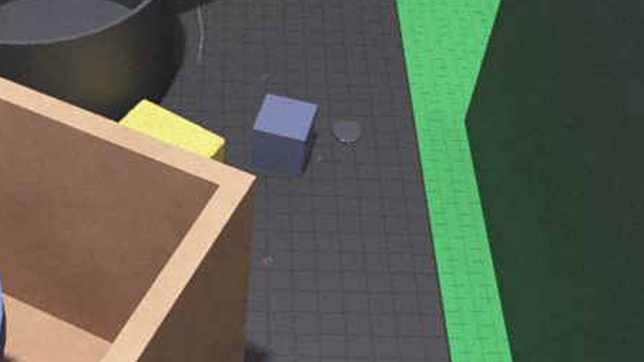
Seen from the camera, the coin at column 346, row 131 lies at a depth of 25.1 inches.
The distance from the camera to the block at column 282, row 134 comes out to 23.1 inches.
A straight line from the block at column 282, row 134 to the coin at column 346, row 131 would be 2.6 inches long.
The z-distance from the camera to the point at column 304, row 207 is 23.3 inches.
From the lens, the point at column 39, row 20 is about 26.8 inches away.
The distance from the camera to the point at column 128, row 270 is 17.7 inches.
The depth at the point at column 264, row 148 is 23.5 inches.
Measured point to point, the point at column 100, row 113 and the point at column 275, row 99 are 4.4 inches apart.
